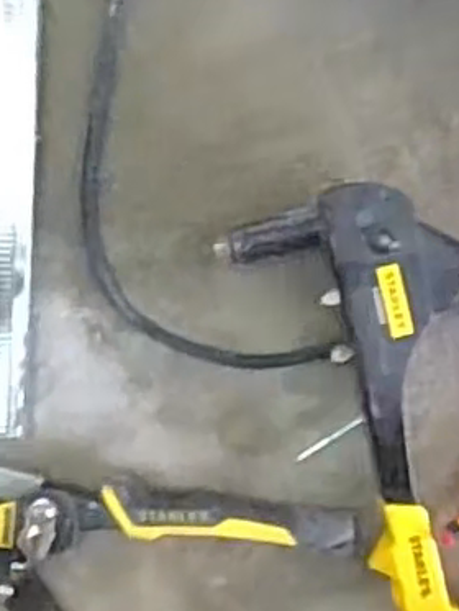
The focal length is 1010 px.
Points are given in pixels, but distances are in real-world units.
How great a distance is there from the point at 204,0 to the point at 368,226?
0.418 feet

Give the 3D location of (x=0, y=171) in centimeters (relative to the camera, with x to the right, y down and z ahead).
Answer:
(-10.1, -5.9, 45.3)

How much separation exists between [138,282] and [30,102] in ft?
0.302

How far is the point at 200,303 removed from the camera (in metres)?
0.471

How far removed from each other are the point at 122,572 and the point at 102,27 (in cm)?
25.3

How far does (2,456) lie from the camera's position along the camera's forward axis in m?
0.469

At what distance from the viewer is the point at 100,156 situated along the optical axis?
0.466 meters

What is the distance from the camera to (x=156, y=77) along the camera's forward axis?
0.466m

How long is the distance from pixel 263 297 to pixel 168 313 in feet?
0.148

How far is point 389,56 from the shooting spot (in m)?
0.466

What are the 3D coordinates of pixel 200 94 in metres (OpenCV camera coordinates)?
(-0.013, -0.096, 0.469)

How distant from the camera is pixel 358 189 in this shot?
1.423 feet

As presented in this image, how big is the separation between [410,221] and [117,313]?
138mm

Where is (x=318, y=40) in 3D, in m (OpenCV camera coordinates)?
(0.040, -0.119, 0.465)

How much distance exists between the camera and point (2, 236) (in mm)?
463

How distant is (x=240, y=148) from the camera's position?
1.551ft

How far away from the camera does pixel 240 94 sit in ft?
1.544

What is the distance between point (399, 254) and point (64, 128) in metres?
0.160
